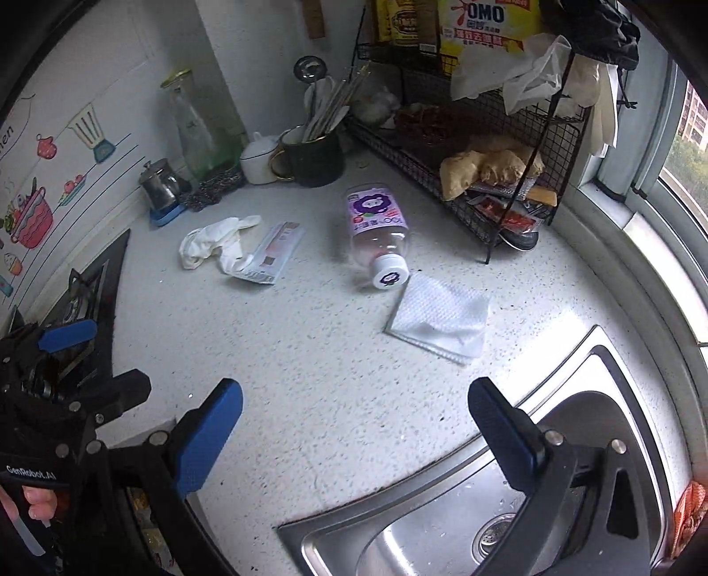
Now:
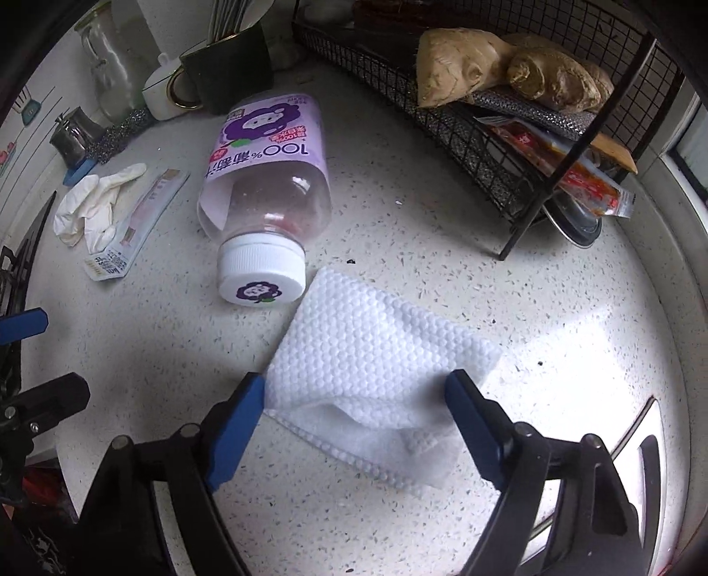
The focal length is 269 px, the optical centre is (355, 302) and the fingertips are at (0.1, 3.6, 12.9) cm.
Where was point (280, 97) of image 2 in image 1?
[374, 189]
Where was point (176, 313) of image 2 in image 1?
[328, 299]
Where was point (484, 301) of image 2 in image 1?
[481, 281]
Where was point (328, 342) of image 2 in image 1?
[421, 300]
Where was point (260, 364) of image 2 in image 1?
[388, 315]
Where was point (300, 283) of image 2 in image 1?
[405, 275]
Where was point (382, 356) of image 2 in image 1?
[444, 304]
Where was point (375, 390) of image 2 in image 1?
[444, 317]
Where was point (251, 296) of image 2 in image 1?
[386, 281]
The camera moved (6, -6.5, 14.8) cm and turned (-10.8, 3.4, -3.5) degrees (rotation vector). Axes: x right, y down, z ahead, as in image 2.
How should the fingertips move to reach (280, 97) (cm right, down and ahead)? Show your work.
In image 1: (374, 189)
Lens distortion: too large to triangulate
Estimated depth ≈ 12.2 cm
Right of the camera ≈ -4.5 cm
Down from the camera ≈ -12.3 cm
Offset = (right, down, depth) - fingertips = (-4.5, -12.3, 12.2) - (0.1, 3.6, 12.9) = (-4.6, -15.9, -0.7) cm
Between the fingers? no
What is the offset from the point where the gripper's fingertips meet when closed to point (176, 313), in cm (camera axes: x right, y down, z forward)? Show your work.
In image 1: (328, 299)
Lens distortion: too large to triangulate
Estimated depth ≈ 13.1 cm
Right of the camera ≈ -10.4 cm
Down from the camera ≈ 0.6 cm
Offset = (right, down, depth) - fingertips = (-10.4, 0.6, 13.1) - (0.1, 3.6, 12.9) = (-10.5, -3.0, 0.2) cm
Between the fingers? no
